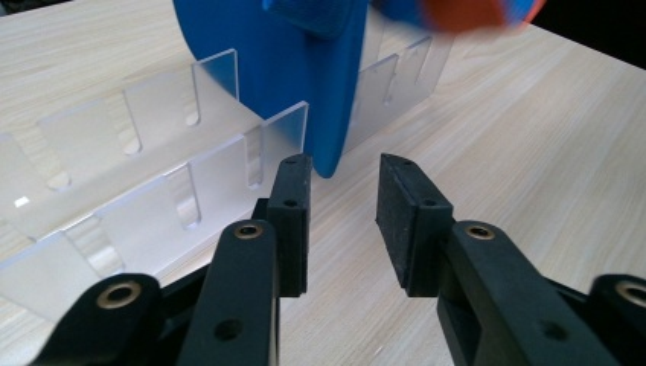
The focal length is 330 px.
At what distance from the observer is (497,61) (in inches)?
13.46

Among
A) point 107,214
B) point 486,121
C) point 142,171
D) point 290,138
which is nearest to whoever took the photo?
point 107,214

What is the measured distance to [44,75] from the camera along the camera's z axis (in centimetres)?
27.3

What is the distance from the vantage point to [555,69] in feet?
1.13

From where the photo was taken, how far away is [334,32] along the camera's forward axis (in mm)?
136

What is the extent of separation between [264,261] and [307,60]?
0.12 m

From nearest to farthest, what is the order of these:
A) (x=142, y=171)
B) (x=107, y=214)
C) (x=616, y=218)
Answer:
1. (x=107, y=214)
2. (x=142, y=171)
3. (x=616, y=218)

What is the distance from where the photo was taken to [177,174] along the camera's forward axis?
5.49 inches

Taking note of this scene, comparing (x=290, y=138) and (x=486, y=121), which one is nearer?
(x=290, y=138)

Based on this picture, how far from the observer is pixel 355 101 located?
0.701 ft

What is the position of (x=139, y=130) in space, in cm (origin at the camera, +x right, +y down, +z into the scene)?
(-10.4, -3.0, 18.6)

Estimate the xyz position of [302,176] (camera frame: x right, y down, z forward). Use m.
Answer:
(-0.006, -0.002, 0.099)

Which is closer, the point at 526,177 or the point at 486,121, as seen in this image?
the point at 526,177

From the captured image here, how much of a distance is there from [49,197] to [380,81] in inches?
7.97

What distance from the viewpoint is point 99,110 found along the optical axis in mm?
164

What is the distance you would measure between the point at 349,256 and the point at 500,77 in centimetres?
25.4

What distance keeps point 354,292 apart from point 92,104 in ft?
0.54

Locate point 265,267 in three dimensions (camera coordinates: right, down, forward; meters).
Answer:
(-0.011, 0.016, 0.064)

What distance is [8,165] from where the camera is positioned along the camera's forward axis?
15.1 cm

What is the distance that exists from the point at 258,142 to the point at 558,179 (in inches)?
8.79

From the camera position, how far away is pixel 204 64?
0.630 feet

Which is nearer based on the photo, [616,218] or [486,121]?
[616,218]

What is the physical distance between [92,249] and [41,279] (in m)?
0.02
